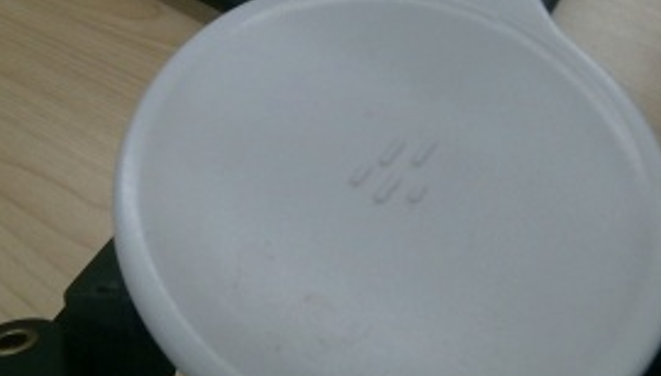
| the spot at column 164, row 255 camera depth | 61mm |
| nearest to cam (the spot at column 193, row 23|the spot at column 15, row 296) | the spot at column 15, row 296 |
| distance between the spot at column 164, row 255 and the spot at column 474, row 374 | 37mm |
